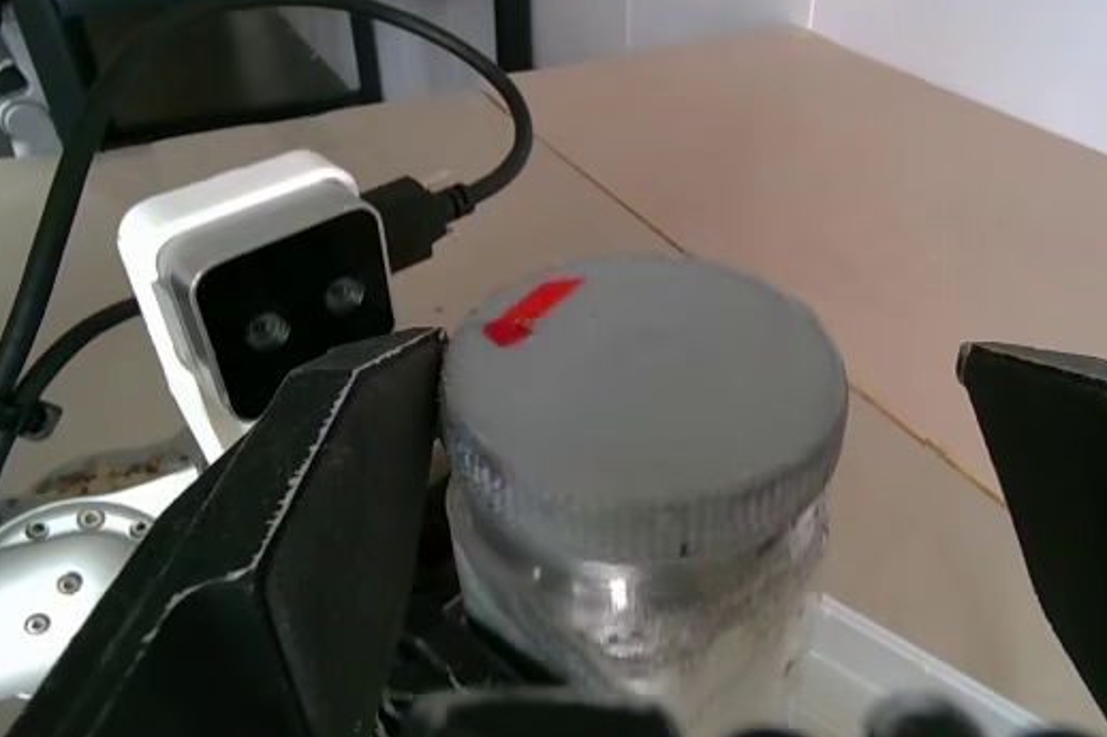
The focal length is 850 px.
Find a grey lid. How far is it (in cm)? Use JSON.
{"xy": [640, 381], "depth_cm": 9.4}
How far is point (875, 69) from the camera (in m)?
0.846
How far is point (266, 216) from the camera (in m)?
0.159
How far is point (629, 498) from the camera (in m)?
0.080
